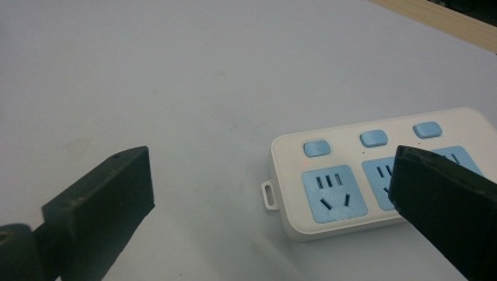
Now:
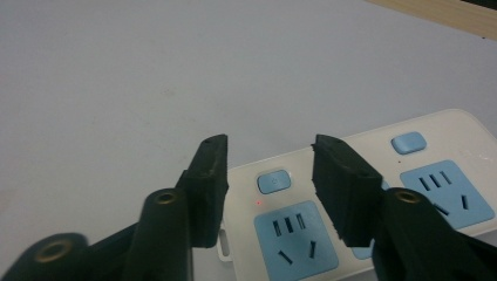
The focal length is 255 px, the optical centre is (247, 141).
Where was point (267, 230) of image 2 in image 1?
[312, 183]
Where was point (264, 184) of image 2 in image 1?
[309, 149]
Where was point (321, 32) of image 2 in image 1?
[354, 35]
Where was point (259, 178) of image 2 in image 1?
[305, 144]
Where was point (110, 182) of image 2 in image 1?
[172, 140]
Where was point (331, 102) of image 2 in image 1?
[360, 95]
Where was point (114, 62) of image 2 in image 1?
[170, 42]
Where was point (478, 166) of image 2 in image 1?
[483, 153]
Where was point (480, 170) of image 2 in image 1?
[483, 156]
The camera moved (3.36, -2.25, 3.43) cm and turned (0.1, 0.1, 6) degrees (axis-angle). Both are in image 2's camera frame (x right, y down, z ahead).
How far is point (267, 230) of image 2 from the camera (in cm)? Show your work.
Same point in image 1: (312, 183)
Lens distortion: small
With the camera's turn undone = (312, 183) rotated by (-0.1, -0.1, -6) degrees = (316, 176)
Disparity in y = 176 − 230 = -54 px
Pixels from centre = 176 − 141 = 35 px
Depth = (focal length × move down − pixels from centre × move ahead) ÷ disparity = (255 × (-2.25) − 35 × 3.43) ÷ (-54) = (-573.75 − 120.05) ÷ (-54) = -693.8 ÷ (-54) = 12.8 cm
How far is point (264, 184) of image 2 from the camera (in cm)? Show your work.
Same point in image 1: (309, 149)
Lens distortion: small
With the camera's turn undone = (309, 149) rotated by (-0.1, -0.1, -6) degrees = (309, 143)
Disparity in x = 309 − 264 = 45 px
Pixels from centre = 309 − 247 = 62 px
Depth = (focal length × move right − pixels from centre × move ahead) ÷ disparity = (255 × 3.36 − 62 × 3.43) ÷ 45 = (856.8 − 212.66) ÷ 45 = 644.14 ÷ 45 = 14.3 cm
